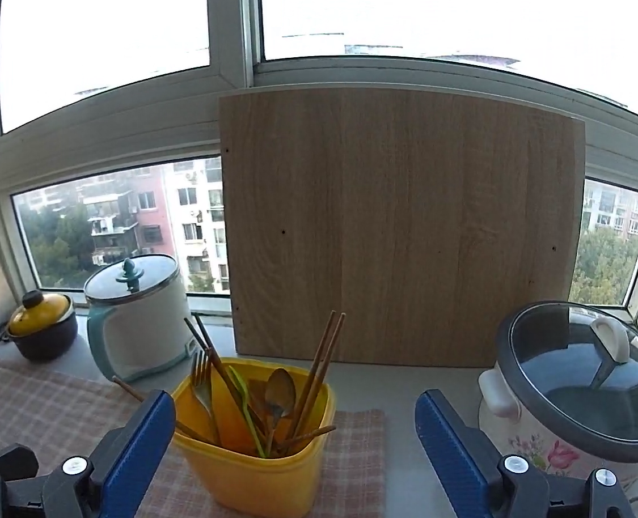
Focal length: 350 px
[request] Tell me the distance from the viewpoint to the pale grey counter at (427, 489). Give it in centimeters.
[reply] 32.1 centimeters, roughly.
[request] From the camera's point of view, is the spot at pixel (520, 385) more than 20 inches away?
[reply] No
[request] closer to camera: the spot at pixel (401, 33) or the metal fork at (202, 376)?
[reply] The metal fork at (202, 376) is nearer the lens.
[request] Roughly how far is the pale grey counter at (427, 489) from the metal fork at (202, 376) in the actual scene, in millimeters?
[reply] 284 millimeters
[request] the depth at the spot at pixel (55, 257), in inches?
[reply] Depth: 27.8 inches.
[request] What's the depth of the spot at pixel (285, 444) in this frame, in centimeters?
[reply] Maybe 30.3 centimeters.
